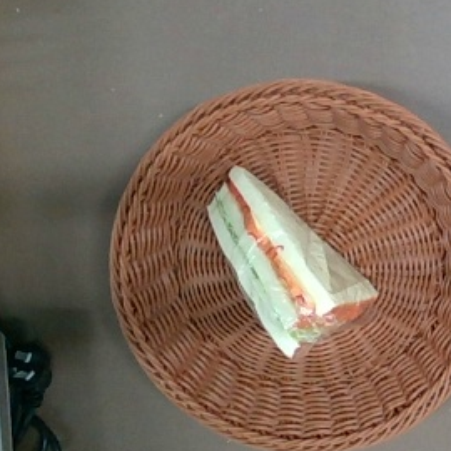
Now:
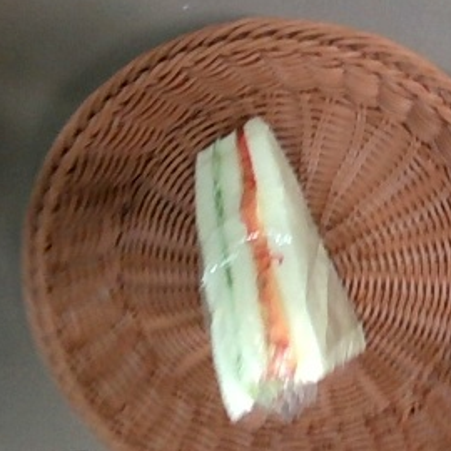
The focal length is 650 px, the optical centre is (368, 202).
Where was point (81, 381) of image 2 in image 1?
[193, 395]
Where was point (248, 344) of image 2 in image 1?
[280, 306]
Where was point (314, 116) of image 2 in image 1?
[274, 149]
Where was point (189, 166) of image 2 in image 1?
[205, 219]
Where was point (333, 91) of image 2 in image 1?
[278, 127]
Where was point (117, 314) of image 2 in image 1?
[201, 343]
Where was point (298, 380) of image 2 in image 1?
[320, 313]
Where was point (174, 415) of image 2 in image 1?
[268, 398]
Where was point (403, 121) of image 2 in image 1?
[334, 127]
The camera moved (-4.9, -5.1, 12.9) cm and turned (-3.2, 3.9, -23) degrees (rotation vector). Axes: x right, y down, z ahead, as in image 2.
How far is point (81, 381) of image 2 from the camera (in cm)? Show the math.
In image 1: (193, 395)
Lens distortion: small
Without the rotation = (193, 395) rotated by (3.2, -3.9, 23) degrees = (92, 268)
Parallax in y = 268 − 381 = -113 px
Pixels from centre = 268 − 202 = 66 px
Depth = (focal length × move down − pixels from centre × move ahead) ÷ parallax = (650 × (-5.1) − 66 × 12.9) ÷ (-113) = (-3315 − 851.4) ÷ (-113) = -4166.4 ÷ (-113) = 36.9 cm
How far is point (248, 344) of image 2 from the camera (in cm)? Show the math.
In image 1: (280, 306)
Lens distortion: small
Without the rotation = (280, 306) rotated by (3.2, -3.9, 23) degrees = (209, 219)
Parallax in y = 219 − 344 = -125 px
Pixels from centre = 219 − 202 = 17 px
Depth = (focal length × move down − pixels from centre × move ahead) ÷ parallax = (650 × (-5.1) − 17 × 12.9) ÷ (-125) = (-3315 − 219.3) ÷ (-125) = -3534.3 ÷ (-125) = 28.3 cm
